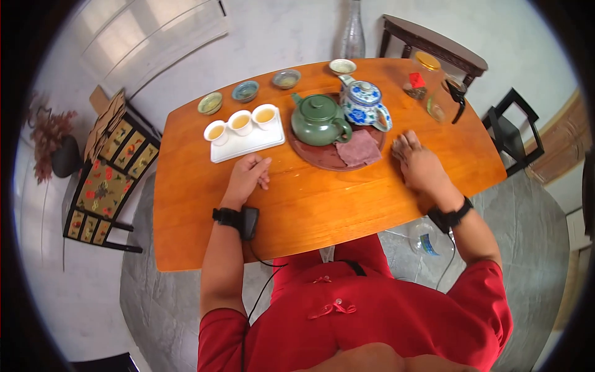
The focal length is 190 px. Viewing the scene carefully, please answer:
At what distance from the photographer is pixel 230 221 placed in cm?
36.2

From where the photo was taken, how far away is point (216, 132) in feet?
1.401

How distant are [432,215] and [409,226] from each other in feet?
2.706

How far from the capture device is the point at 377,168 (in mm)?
435

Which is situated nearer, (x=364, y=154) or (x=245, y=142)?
(x=364, y=154)

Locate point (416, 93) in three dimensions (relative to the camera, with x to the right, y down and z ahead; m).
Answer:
(0.355, -0.321, 0.484)

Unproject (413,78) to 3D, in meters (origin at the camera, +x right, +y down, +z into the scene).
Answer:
(0.331, -0.350, 0.443)

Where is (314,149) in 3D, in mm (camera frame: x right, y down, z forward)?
(18, -100, 437)

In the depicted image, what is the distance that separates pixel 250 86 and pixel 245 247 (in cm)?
48.3

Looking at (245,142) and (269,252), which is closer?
(269,252)

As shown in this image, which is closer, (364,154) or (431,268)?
(364,154)

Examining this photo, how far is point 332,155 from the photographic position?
0.431m

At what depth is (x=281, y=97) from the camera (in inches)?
20.91

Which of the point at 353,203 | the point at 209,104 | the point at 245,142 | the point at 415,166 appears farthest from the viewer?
the point at 209,104

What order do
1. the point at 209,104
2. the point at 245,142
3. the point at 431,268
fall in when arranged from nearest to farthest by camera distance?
the point at 245,142 < the point at 209,104 < the point at 431,268

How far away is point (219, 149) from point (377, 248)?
55.2cm

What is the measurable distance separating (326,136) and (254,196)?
0.210 meters

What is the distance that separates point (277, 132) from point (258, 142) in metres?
0.055

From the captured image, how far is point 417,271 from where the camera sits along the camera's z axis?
3.353 ft

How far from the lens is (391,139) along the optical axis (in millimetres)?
456

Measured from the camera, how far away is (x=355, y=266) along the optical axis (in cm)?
45.0

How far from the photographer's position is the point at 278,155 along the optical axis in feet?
1.515

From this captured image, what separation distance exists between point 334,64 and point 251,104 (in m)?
0.304
